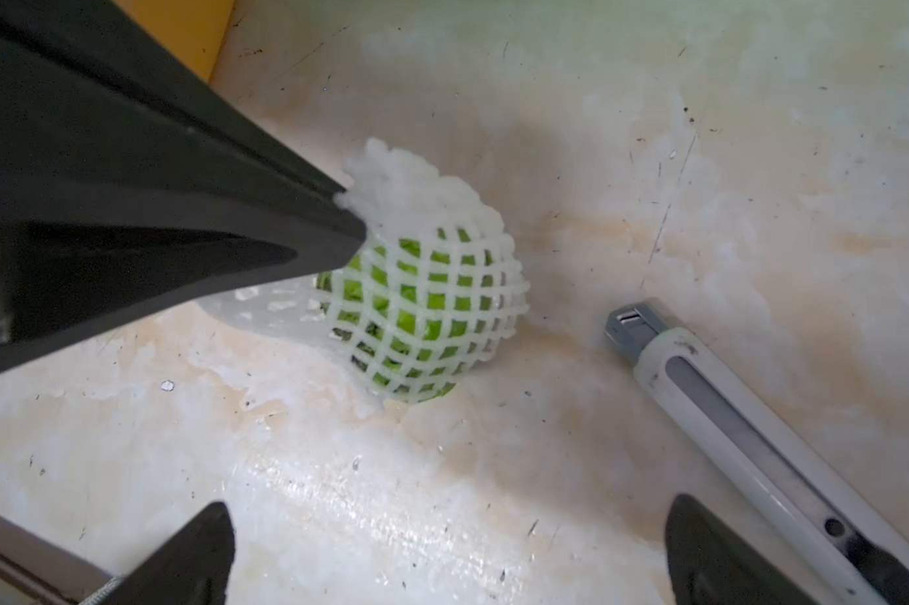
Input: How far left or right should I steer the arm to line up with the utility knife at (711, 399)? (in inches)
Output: 4.0 in to the right
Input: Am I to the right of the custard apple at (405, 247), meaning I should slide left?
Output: yep
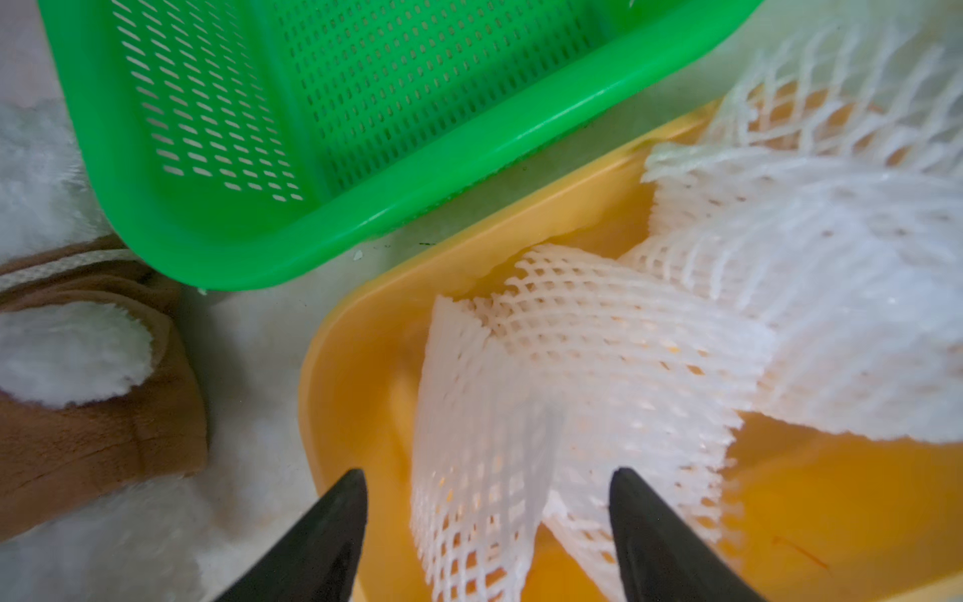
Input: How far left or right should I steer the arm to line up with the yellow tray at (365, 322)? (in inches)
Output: 2.2 in to the left
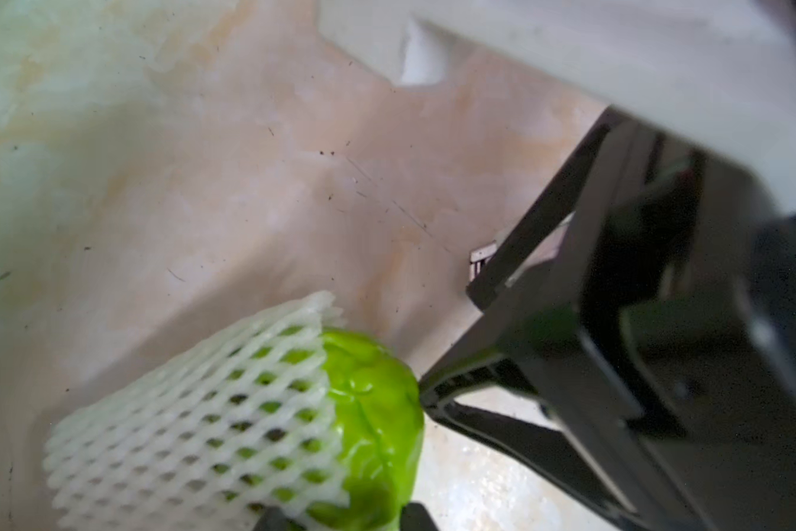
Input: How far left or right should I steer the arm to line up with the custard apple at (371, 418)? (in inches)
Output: 0.3 in to the right
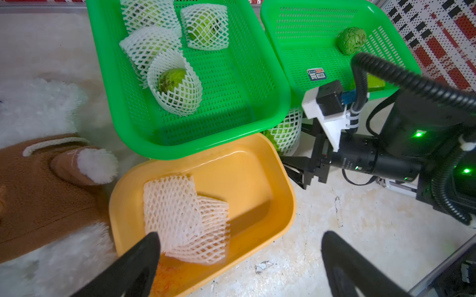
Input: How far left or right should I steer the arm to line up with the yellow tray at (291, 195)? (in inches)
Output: 3.2 in to the right
